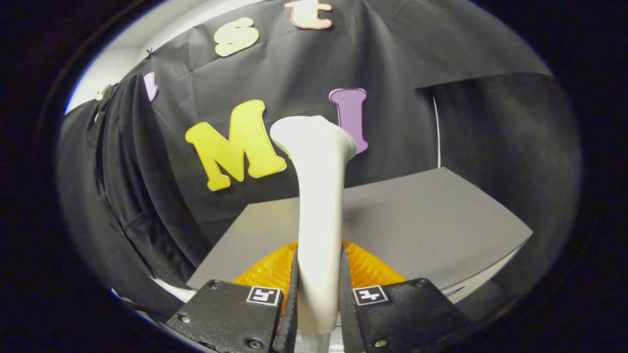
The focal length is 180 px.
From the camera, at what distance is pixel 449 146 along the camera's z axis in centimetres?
48.1

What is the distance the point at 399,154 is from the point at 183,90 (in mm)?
955

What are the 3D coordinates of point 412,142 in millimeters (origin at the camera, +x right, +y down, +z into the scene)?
(356, -140, 561)

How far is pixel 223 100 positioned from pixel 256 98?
13.5cm

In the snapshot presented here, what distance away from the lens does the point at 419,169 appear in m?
0.60

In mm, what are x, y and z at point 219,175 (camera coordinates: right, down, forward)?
(-377, 0, 635)

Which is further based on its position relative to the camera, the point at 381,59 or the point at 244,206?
the point at 244,206

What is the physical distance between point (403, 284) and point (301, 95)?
2.032 feet

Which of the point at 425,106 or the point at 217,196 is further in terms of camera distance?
the point at 217,196

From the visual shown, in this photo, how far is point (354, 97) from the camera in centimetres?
54.0

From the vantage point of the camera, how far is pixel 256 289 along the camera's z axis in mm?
65

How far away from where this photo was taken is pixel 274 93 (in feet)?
1.78

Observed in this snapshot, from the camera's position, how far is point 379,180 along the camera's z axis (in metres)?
0.66

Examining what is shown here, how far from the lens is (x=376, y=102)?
53.7 centimetres

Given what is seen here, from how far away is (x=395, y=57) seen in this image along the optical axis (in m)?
0.42

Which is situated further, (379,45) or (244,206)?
(244,206)

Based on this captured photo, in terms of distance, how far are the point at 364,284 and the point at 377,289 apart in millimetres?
14
